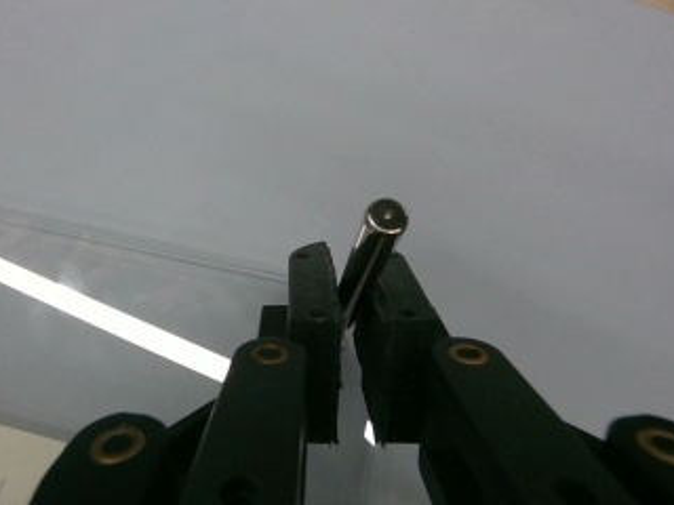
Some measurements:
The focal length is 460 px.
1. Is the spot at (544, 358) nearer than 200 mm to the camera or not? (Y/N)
Y
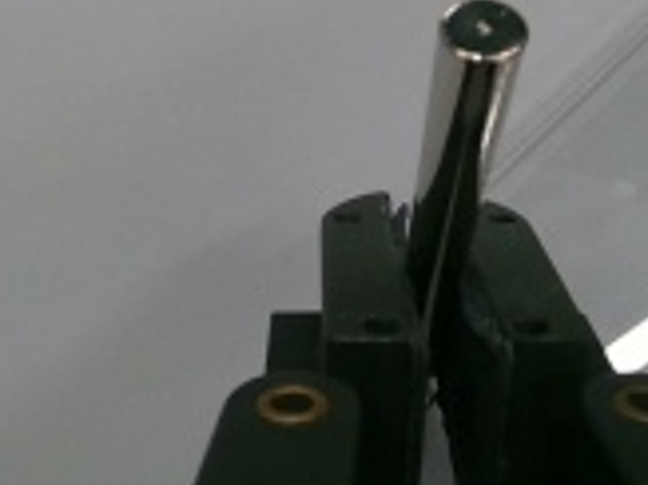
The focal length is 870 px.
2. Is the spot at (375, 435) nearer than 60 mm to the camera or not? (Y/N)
N
